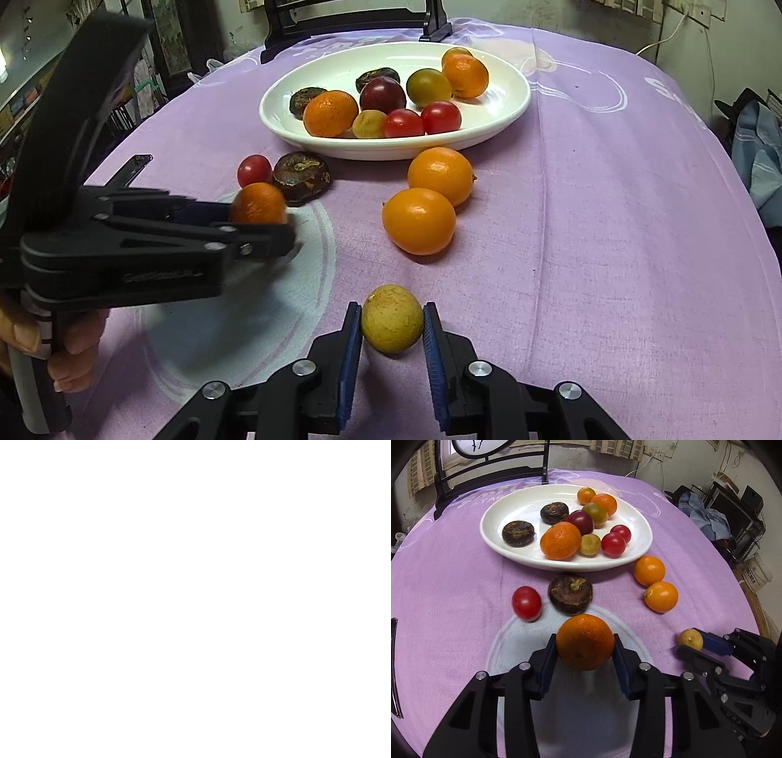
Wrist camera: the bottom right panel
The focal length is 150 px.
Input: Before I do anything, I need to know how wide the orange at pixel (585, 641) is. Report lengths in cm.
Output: 4 cm.
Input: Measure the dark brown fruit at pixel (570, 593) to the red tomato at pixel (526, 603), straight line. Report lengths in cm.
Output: 4 cm.
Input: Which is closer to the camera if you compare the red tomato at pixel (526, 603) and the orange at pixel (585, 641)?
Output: The orange.
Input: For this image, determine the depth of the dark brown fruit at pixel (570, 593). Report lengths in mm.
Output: 130 mm.
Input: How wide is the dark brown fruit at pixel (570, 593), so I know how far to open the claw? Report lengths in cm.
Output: 4 cm.
